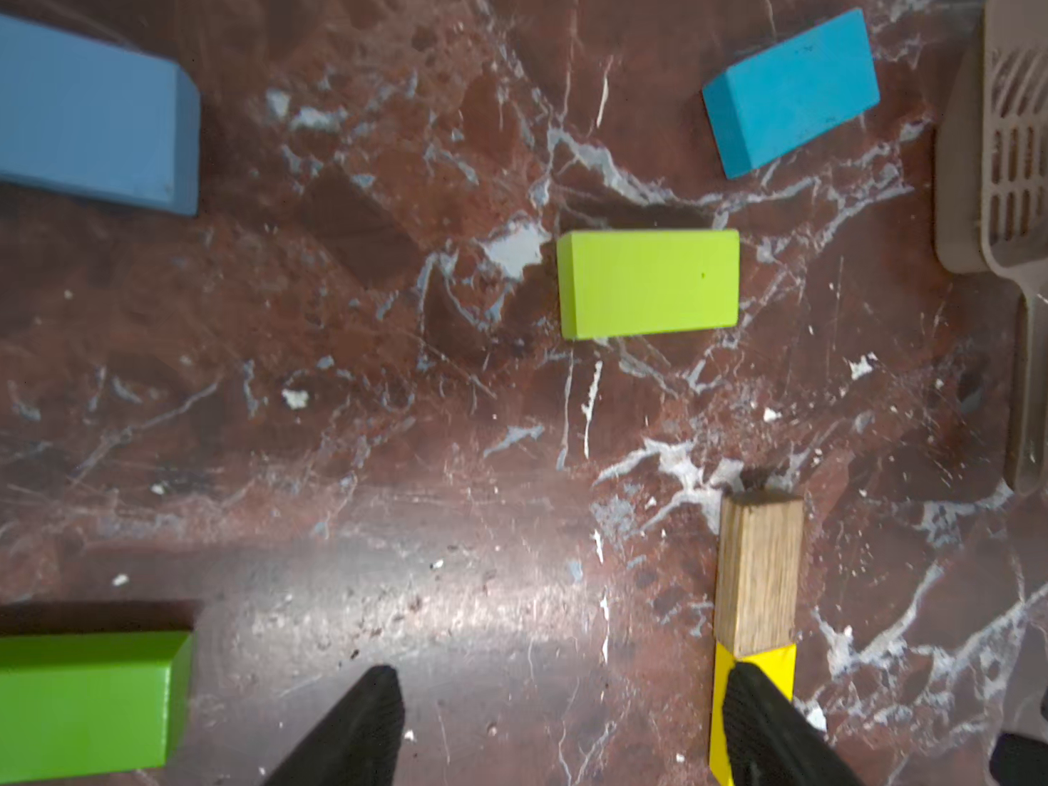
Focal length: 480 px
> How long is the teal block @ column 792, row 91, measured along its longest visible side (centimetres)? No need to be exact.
6 centimetres
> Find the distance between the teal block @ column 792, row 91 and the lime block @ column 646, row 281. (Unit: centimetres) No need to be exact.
8 centimetres
